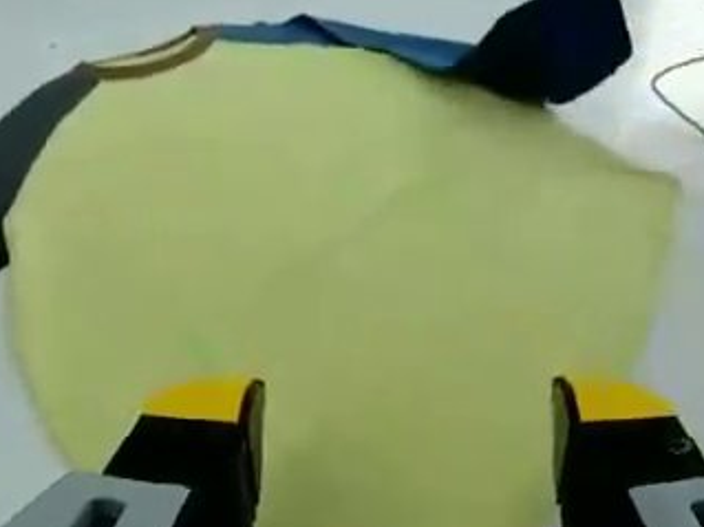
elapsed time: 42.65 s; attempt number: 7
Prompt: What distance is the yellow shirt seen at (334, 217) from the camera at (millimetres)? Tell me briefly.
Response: Approximately 240 mm.

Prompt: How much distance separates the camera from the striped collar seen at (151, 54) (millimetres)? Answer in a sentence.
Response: The camera is 353 mm from the striped collar seen at (151, 54).

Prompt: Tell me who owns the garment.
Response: I can't tell from the photo who owns it.

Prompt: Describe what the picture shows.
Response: A yellow-green shirt with dark sleeves lies spread on a pale surface, with two black-and-yellow gripper fingers at the bottom of the view.

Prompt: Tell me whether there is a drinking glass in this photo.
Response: No, there is no drinking glass in view.

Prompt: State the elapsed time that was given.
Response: 42.65 s

